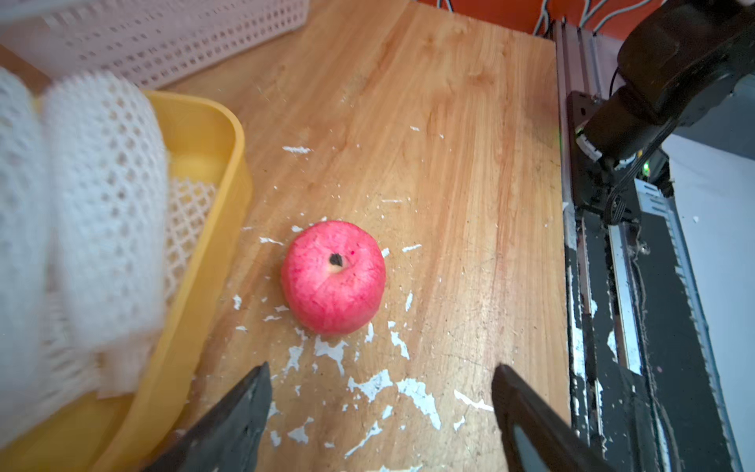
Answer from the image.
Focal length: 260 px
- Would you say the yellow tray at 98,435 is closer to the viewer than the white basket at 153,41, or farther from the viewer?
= closer
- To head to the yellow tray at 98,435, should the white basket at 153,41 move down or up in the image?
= down
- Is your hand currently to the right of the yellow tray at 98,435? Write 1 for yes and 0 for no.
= 1
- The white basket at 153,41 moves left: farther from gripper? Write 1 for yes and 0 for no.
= 1
